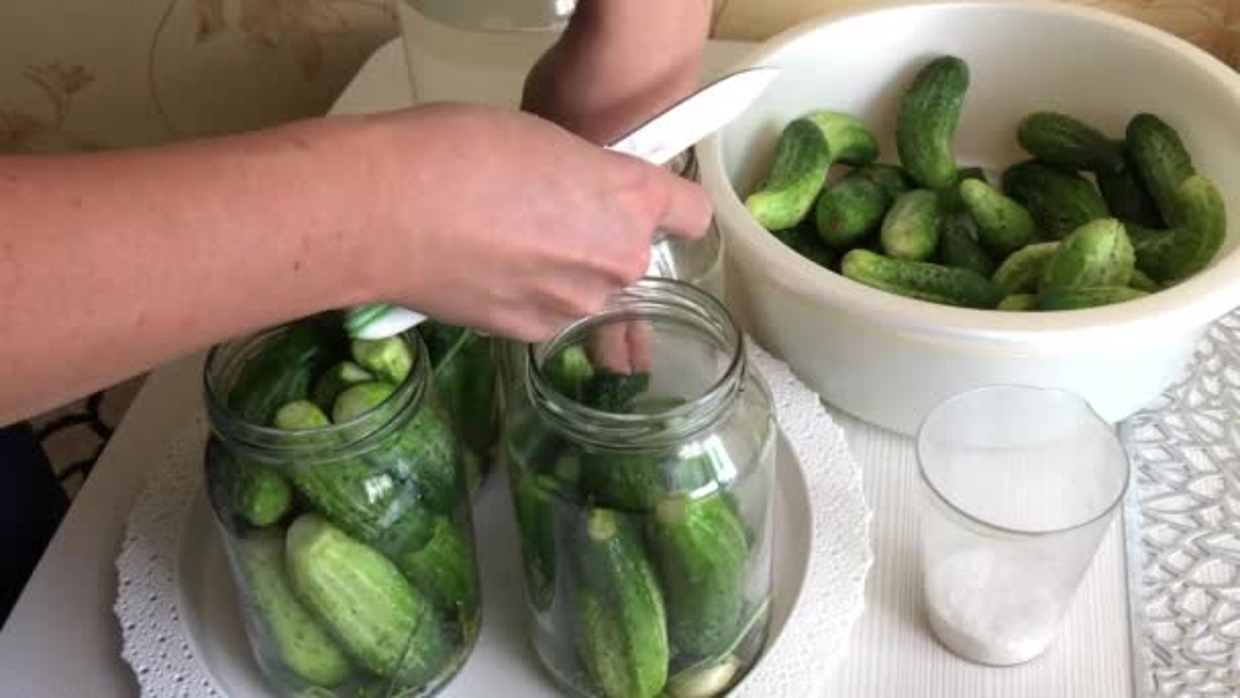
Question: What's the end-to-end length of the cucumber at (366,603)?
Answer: 3.4 in

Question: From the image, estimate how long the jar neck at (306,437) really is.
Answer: 3.3 in

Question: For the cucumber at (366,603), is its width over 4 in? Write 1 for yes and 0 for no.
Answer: 0

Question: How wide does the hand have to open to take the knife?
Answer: 0.9 in

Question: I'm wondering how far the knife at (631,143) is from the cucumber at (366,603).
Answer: 8.7 in

